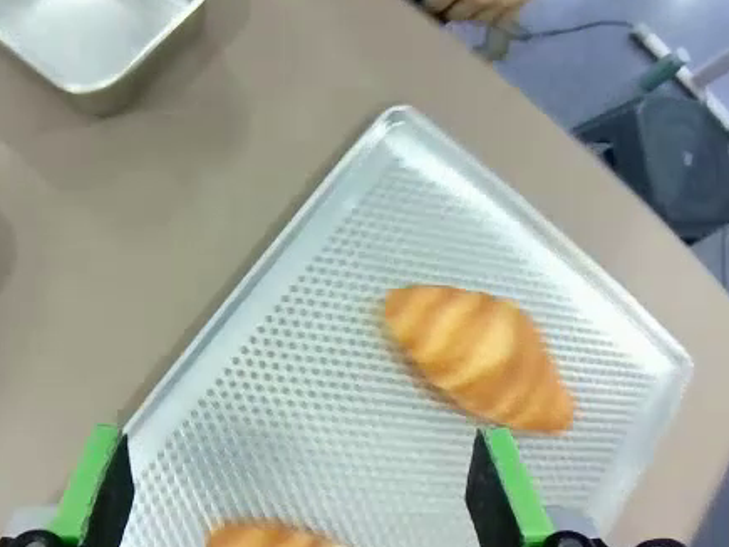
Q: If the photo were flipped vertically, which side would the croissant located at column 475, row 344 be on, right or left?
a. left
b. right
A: b
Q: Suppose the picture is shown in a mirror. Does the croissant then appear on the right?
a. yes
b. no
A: b
